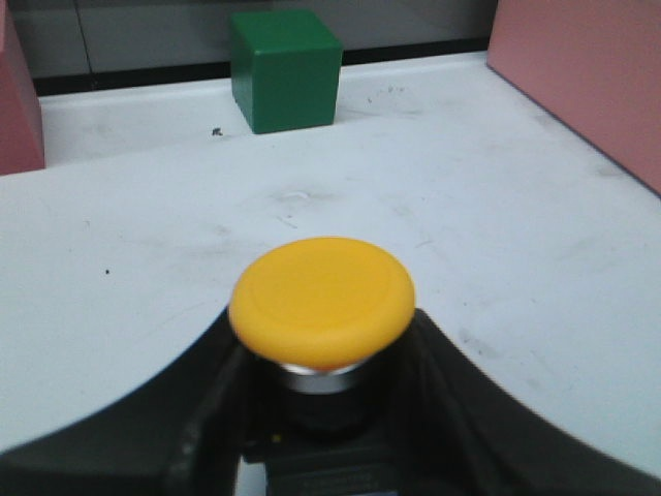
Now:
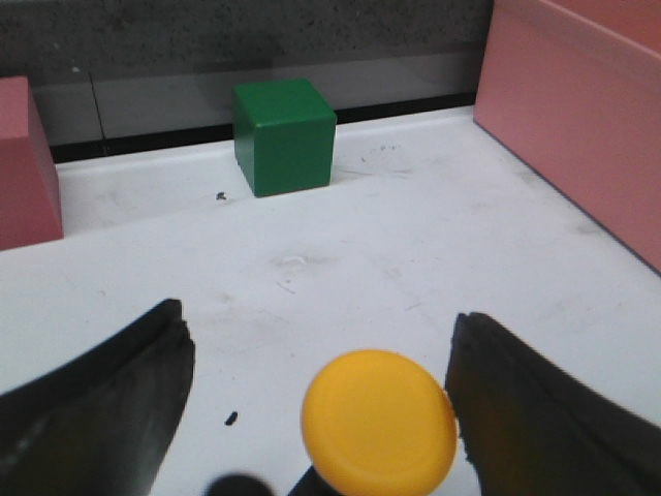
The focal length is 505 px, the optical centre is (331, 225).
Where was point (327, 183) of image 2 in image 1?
[332, 122]
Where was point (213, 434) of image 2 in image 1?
hidden
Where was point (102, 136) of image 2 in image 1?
[89, 70]
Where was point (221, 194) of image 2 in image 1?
[217, 130]
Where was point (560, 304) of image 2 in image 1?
[582, 243]
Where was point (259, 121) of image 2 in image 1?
[258, 48]
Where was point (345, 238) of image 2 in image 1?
[350, 175]
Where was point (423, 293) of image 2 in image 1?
[435, 231]
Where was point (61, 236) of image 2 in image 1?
[43, 166]
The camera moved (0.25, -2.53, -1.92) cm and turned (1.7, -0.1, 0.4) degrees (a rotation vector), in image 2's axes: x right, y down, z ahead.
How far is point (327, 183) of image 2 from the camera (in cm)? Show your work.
In image 1: (332, 122)
Lens distortion: small
With the camera's turn undone = (332, 122) rotated by (-1.7, 0.1, -0.4) degrees = (332, 138)
Parallax in y = 138 - 183 = -45 px
Pixels from centre = 138 - 225 = -87 px
Depth = (focal length × move down - pixels from centre × move ahead) / parallax = (505 × (-2.53) - (-87) × (-1.92)) / (-45) = (-1277.65 - 167.04) / (-45) = -1444.69 / (-45) = 32.1 cm
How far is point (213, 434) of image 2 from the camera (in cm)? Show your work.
In image 1: hidden, so can't triangulate
Depth ≈ 19.0 cm
